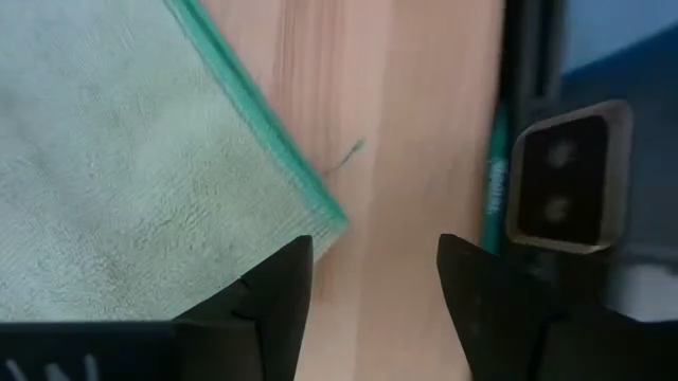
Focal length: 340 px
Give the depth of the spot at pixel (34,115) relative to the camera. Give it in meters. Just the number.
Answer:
0.134
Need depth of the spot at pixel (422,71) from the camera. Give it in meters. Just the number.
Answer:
0.146
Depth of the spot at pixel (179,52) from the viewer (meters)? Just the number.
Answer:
0.139
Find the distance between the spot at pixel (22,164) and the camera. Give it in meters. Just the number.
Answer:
0.133
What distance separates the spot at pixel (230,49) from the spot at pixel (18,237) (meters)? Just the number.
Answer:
0.110
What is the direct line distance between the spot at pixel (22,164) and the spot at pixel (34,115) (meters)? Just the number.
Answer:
0.020
